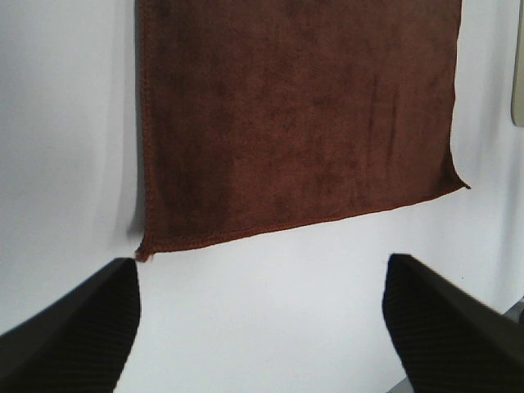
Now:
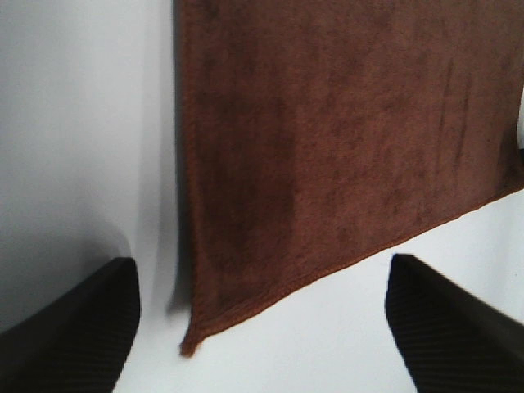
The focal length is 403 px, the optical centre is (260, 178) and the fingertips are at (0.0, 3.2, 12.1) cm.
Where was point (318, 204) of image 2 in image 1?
[256, 172]
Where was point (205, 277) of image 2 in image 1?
[158, 208]
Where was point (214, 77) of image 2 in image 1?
[166, 59]
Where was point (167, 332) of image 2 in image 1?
[127, 247]
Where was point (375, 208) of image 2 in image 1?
[309, 185]
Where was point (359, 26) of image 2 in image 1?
[287, 37]
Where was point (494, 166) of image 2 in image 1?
[428, 170]
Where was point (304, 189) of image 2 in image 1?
[243, 157]
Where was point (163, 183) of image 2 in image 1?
[125, 136]
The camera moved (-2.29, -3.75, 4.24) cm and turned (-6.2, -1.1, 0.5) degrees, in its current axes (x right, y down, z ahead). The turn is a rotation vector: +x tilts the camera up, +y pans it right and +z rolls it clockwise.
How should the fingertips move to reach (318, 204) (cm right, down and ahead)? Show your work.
Match in image 1: (256, 172)
Lens distortion: small
Without the rotation = (256, 172) rotated by (6.2, 1.1, -0.5) degrees = (263, 128)
Disparity in y = 128 - 204 = -76 px
Pixels from centre = 128 - 178 = -50 px
Depth = (focal length * move down - pixels from centre * move ahead) / disparity = (403 * (-3.75) - (-50) * 4.24) / (-76) = (-1511.25 - (-212)) / (-76) = -1299.25 / (-76) = 17.1 cm
Right of the camera = (x - centre x) * depth / focal length = (318 - 260) * 17.1 / 403 = 2.5 cm
Down from the camera = (y - centre y) * depth / focal length = (204 - 178) * 17.1 / 403 = 1.1 cm
Offset = (right, down, depth) - fingertips = (2.5, 1.1, 17.1) - (0.0, 3.2, 12.1) = (2.5, -2.1, 5.0) cm
Is that point where the fingertips would close? no
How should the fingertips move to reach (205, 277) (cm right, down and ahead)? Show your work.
Match in image 1: (158, 208)
Lens distortion: small
Without the rotation = (158, 208) rotated by (6.2, 1.1, -0.5) degrees = (166, 165)
Disparity in y = 165 - 277 = -112 px
Pixels from centre = 165 - 178 = -13 px
Depth = (focal length * move down - pixels from centre * move ahead) / disparity = (403 * (-3.75) - (-13) * 4.24) / (-112) = (-1511.25 - (-55.12)) / (-112) = -1456.13 / (-112) = 13.0 cm
Right of the camera = (x - centre x) * depth / focal length = (205 - 260) * 13.0 / 403 = -1.8 cm
Down from the camera = (y - centre y) * depth / focal length = (277 - 178) * 13.0 / 403 = 3.2 cm
Offset = (right, down, depth) - fingertips = (-1.8, 3.2, 13.0) - (0.0, 3.2, 12.1) = (-1.8, 0.0, 0.9) cm
Is that point where the fingertips would close? maybe
